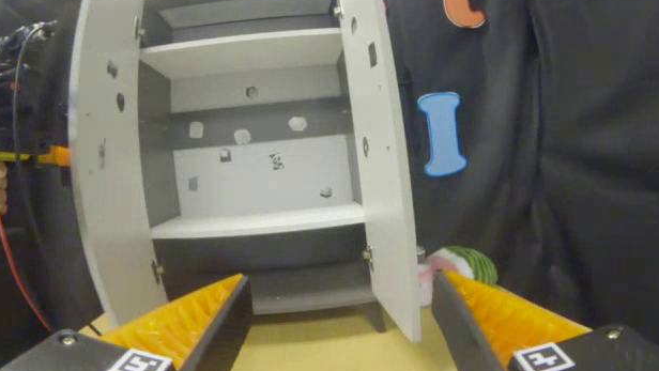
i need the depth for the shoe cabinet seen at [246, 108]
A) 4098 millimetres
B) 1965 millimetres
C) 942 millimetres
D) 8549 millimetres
C
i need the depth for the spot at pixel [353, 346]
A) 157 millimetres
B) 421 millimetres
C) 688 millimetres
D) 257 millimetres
C
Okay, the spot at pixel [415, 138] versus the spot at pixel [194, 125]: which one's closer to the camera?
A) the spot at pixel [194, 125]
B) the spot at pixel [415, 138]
A
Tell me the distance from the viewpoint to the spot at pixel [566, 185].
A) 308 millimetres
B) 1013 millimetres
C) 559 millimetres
B
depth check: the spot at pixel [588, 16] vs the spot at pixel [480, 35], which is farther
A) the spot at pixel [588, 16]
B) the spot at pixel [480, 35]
B
